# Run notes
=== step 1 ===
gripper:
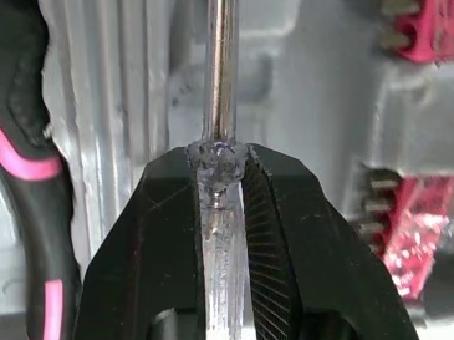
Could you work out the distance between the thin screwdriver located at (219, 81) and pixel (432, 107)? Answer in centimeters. 6.3
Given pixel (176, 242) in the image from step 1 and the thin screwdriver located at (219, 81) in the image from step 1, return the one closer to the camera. pixel (176, 242) in the image from step 1
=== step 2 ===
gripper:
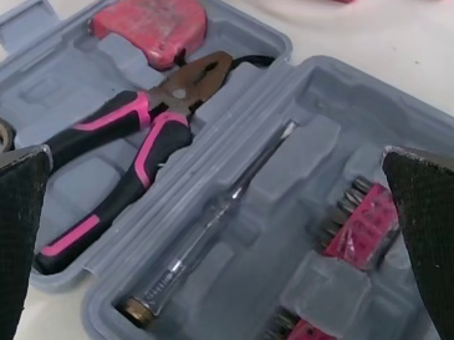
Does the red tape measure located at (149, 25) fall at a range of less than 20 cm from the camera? no
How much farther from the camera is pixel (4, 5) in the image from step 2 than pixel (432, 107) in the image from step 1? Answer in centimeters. 17.8
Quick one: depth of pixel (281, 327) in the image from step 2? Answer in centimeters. 20.5
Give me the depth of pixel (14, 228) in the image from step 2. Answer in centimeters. 7.9
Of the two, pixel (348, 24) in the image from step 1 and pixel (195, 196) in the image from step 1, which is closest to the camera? pixel (195, 196) in the image from step 1
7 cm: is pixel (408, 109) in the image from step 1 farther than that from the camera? yes
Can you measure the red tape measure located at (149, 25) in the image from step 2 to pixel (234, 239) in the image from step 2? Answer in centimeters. 13.9
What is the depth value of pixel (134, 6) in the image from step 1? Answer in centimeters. 9.7
